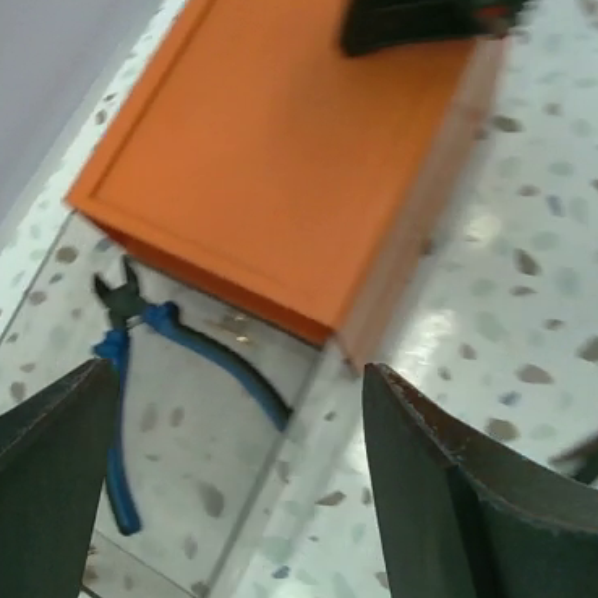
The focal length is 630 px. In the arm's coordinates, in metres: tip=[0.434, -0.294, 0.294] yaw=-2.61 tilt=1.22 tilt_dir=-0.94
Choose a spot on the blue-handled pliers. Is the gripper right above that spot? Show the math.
Blue-handled pliers: pixel (123, 300)
Going straight down, the gripper lands at: (368, 461)
Error right in the picture ≈ -0.123 m
Error up in the picture ≈ 0.084 m
Picture right, in the arm's axes = (cos(yaw), sin(yaw)) = (cos(-2.61), sin(-2.61)) = (-0.862, -0.507)
Picture up, in the arm's axes = (-sin(yaw), cos(yaw)) = (0.507, -0.862)
Move = error right × picture right + error up × picture up = -0.123 × (-0.862, -0.507) + 0.084 × (0.507, -0.862) = (0.149, -0.010) m
New position = tip + move = (0.434, -0.294) + (0.149, -0.010) = (0.583, -0.304) m
Length of the move = √(0.149² + (-0.010)²) = 0.149 m
Lined up (within 0.02 m)? 0.149 ≥ 0.02, so no
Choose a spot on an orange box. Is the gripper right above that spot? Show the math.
Orange box: pixel (279, 170)
Going straight down, the gripper lands at: (368, 461)
Error right in the picture ≈ -0.021 m
Error up in the picture ≈ 0.130 m
Picture right, in the arm's axes = (cos(yaw), sin(yaw)) = (cos(-2.61), sin(-2.61)) = (-0.862, -0.507)
Picture up, in the arm's axes = (-sin(yaw), cos(yaw)) = (0.507, -0.862)
Move = error right × picture right + error up × picture up = -0.021 × (-0.862, -0.507) + 0.130 × (0.507, -0.862) = (0.084, -0.101) m
New position = tip + move = (0.434, -0.294) + (0.084, -0.101) = (0.518, -0.395) m
Length of the move = √(0.084² + (-0.101)²) = 0.131 m
Lined up (within 0.02 m)? 0.131 ≥ 0.02, so no
